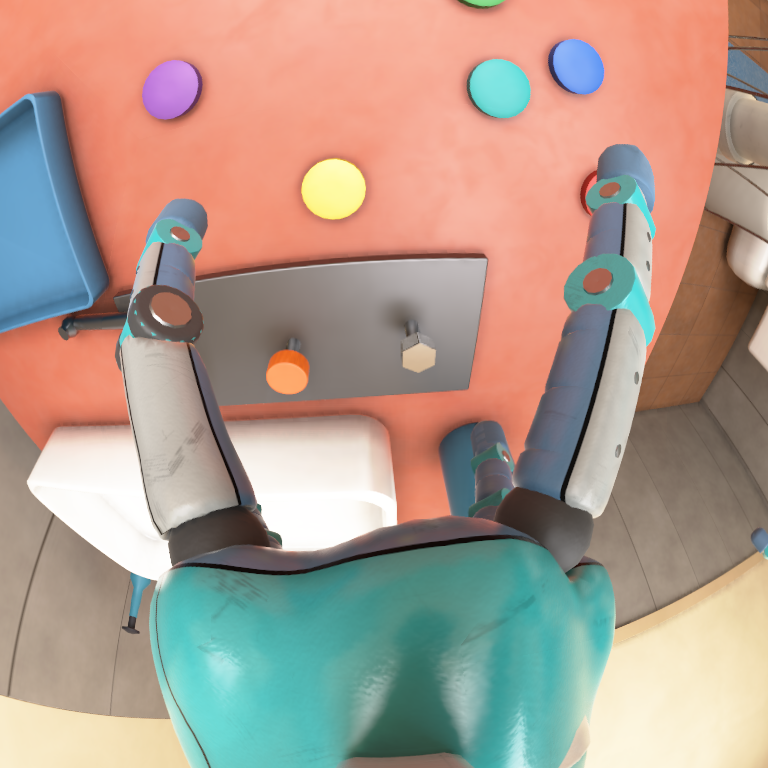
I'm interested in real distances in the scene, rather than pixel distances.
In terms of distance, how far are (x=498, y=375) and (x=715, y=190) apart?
1.463 m

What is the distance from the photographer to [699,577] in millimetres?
1046

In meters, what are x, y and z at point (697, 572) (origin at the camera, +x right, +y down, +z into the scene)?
(1.461, 0.879, 1.067)

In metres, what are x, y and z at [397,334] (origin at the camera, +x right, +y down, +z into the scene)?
(0.011, -0.042, 0.302)

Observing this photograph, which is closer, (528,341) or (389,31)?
(389,31)

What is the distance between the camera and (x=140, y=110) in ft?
0.531

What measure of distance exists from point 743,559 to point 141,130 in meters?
2.446

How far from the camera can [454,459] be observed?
38.0 centimetres

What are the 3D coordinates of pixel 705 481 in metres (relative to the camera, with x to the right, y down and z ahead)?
(1.810, 0.549, 1.414)

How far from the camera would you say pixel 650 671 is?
813 mm

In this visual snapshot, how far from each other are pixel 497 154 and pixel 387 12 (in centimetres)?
12.8

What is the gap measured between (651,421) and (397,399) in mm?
2144

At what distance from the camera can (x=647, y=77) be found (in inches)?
6.10

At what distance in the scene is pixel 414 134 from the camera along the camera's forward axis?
0.204m

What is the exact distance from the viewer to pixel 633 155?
0.197 ft

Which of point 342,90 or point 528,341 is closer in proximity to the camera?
point 342,90

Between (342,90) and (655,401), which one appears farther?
(655,401)

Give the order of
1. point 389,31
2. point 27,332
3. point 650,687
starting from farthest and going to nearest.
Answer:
point 650,687, point 27,332, point 389,31

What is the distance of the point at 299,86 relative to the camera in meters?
0.174

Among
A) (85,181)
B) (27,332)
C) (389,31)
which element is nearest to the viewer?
(389,31)

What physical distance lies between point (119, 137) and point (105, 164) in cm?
2.5

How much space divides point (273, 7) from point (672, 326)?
1.998m

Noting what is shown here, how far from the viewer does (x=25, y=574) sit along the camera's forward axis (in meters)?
0.340
